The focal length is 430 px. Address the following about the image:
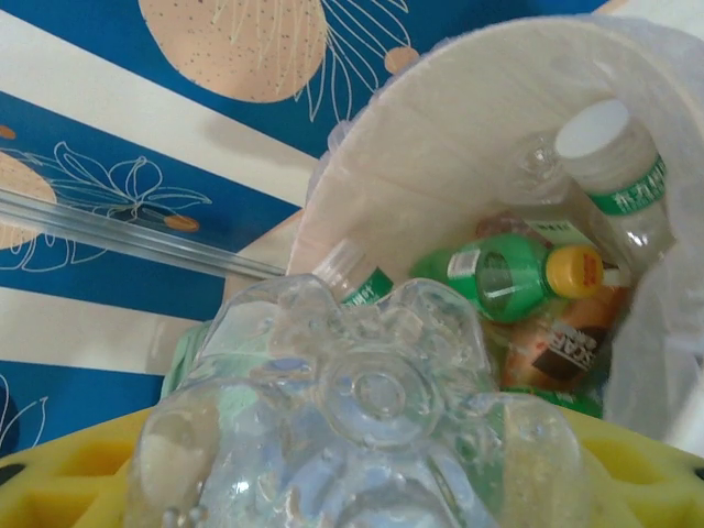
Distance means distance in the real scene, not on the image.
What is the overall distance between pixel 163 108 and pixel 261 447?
51.4 centimetres

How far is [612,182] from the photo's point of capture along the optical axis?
0.708 feet

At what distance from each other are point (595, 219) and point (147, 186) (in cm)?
60.1

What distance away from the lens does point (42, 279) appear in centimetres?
69.0

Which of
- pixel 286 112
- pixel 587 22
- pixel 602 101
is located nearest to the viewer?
pixel 587 22

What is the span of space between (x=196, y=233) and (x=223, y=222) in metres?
0.081

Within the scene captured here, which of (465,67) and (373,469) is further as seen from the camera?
(465,67)

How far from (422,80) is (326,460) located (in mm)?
252

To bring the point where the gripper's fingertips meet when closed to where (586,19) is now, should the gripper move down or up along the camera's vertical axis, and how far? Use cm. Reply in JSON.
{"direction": "up", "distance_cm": 13.4}

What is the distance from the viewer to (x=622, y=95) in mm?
182

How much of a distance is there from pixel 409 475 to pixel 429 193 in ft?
0.999

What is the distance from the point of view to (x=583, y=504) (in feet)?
0.202

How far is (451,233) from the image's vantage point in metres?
0.383

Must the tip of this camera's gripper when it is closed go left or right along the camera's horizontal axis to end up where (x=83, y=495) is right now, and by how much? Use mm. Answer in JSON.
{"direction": "left", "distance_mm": 37}

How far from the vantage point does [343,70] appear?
17.27 inches

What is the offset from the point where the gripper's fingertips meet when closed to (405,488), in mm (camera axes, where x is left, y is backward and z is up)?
(-7, 27, -2)

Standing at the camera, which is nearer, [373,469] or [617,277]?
[373,469]

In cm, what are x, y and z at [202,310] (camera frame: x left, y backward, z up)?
(28.8, -84.6, -9.2)

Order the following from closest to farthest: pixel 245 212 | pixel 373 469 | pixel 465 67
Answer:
1. pixel 373 469
2. pixel 465 67
3. pixel 245 212

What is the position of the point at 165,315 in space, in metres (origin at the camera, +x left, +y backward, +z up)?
(0.341, -0.797, -0.095)

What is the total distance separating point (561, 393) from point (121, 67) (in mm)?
498

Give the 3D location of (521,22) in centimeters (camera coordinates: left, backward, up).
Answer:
(-8.1, -20.2, 11.4)

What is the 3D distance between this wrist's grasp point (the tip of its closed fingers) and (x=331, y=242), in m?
0.246

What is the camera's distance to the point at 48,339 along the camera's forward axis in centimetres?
67.4

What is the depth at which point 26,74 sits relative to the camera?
44.9 cm

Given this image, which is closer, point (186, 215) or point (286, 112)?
point (286, 112)

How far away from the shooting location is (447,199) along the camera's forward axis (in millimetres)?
362
